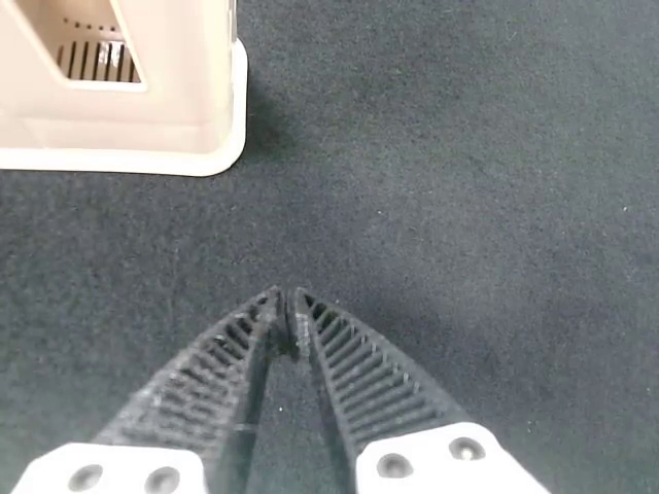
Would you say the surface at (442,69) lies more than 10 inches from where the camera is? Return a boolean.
False
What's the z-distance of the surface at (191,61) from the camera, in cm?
12.5 centimeters.
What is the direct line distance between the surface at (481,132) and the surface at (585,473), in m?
0.139 meters.
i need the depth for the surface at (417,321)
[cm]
17.7 centimeters.
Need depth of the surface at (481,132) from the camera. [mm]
204 millimeters.
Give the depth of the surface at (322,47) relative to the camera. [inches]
8.1 inches.
